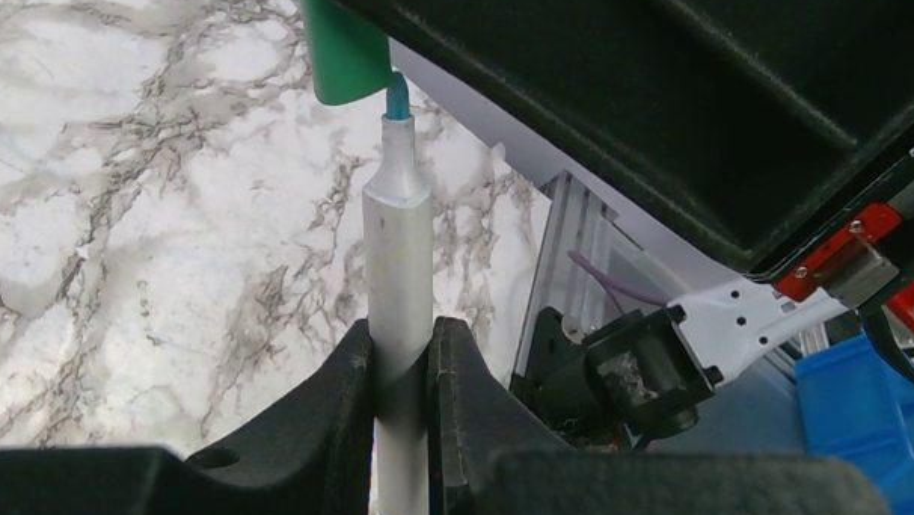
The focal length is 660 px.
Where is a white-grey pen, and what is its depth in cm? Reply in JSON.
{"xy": [394, 192], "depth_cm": 11.2}
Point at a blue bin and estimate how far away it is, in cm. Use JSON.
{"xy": [874, 422], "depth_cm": 73.7}
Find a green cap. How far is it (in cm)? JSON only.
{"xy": [350, 62], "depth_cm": 9.5}
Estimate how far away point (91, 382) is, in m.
0.345
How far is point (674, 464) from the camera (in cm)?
3.4
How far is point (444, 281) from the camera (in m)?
0.555
